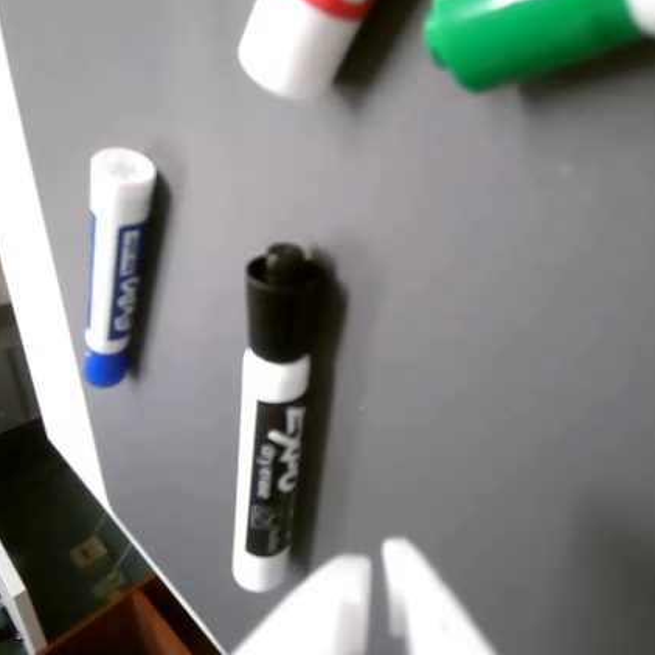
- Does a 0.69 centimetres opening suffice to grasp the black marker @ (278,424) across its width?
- no
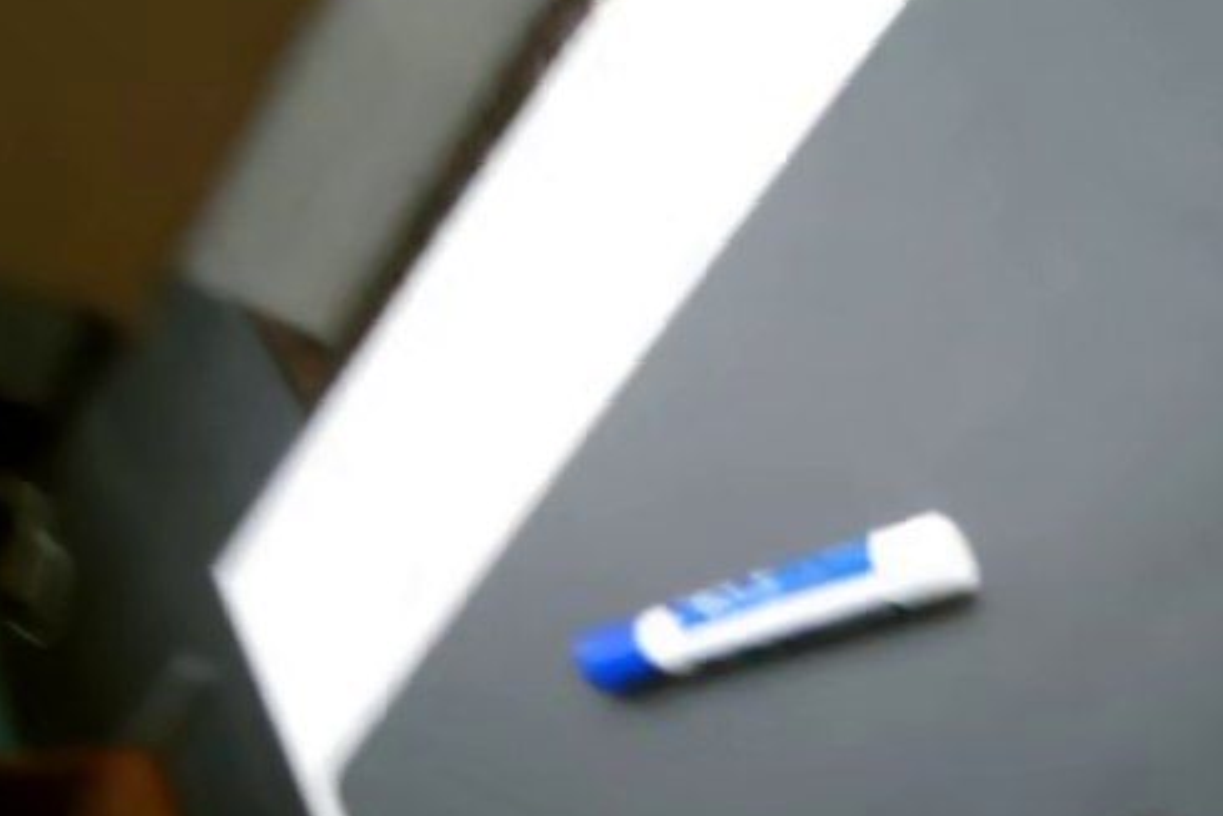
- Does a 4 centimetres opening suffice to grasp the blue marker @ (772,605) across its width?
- yes
